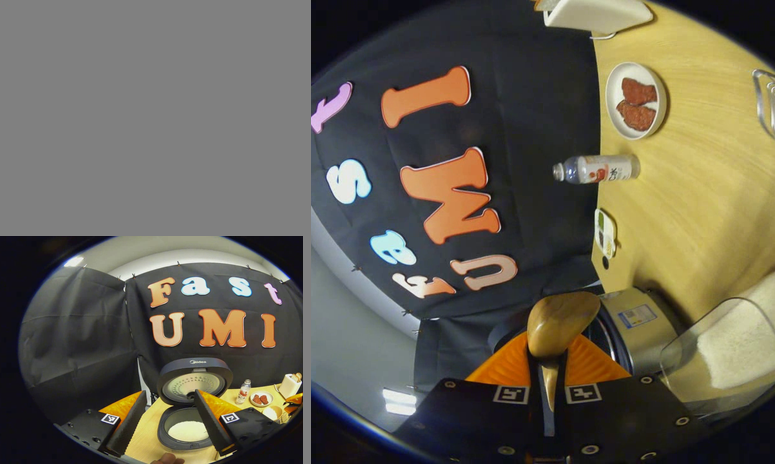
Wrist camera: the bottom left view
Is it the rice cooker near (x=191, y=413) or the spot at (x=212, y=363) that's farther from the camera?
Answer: The rice cooker near (x=191, y=413) is the more distant one.
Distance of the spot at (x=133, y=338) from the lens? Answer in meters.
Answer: Estimated at 1.034 m.
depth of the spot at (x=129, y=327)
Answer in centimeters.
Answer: 102.4 cm or so.
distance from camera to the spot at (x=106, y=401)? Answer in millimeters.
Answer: Around 676 mm.
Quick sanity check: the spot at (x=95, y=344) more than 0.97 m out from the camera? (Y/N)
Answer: N
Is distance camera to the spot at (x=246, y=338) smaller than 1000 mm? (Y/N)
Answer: Y
